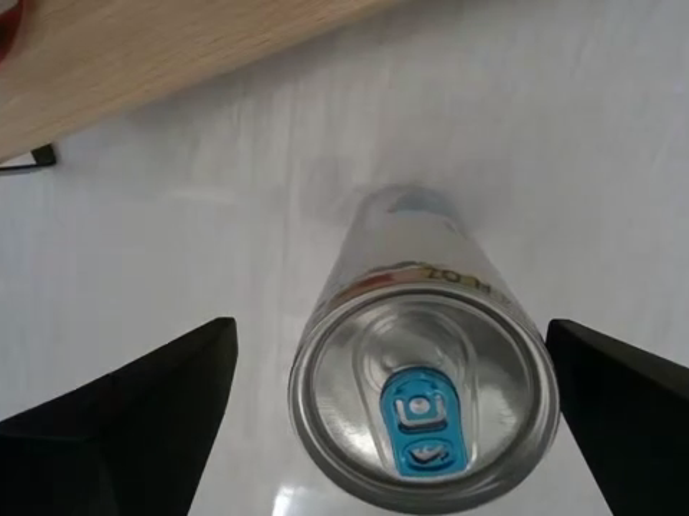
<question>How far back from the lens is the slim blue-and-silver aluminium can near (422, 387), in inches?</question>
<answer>3.6 in</answer>
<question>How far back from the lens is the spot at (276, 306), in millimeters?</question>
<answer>237 mm</answer>
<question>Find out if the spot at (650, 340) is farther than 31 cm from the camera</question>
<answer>no</answer>
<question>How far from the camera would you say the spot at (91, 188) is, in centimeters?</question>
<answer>22.9 cm</answer>
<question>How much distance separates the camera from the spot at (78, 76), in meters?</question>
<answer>0.164 m</answer>
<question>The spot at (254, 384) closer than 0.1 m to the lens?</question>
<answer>no</answer>
